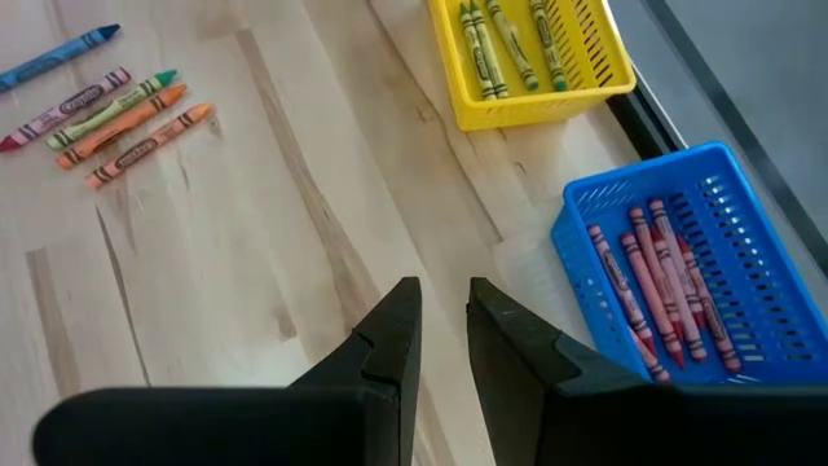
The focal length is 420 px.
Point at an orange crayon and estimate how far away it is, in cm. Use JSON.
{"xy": [194, 115], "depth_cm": 28.2}
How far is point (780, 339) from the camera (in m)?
0.24
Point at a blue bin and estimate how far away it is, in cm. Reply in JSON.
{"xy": [771, 316], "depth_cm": 24.6}
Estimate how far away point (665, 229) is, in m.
0.28
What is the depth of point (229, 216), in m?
0.27
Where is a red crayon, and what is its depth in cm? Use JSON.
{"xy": [628, 240], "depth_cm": 28.3}
